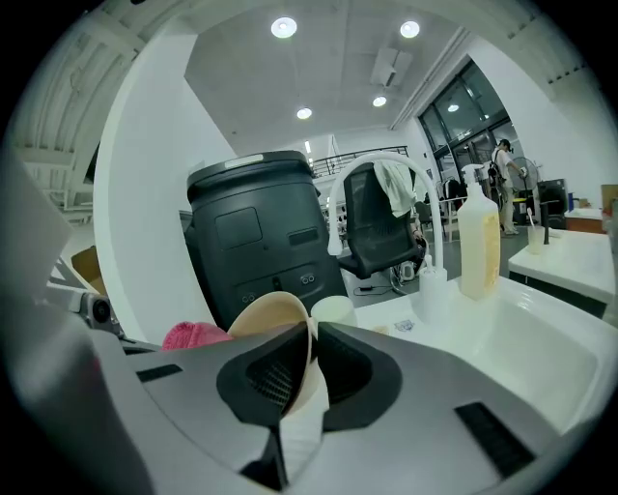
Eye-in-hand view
How far away from the viewer does the point at (210,240) sit? In metres, please. No need to be exact.
0.47
I need to know which of the point at (294,184) and the point at (386,312) is farther from the camera.
point at (294,184)
Estimate how far from the lens the point at (176,254) is. In metres, please. No need to be exact.
0.37
How far apart are the point at (281,212) and the point at (250,320) in real space, point to point? In metres, please. No need to be exact.
0.44
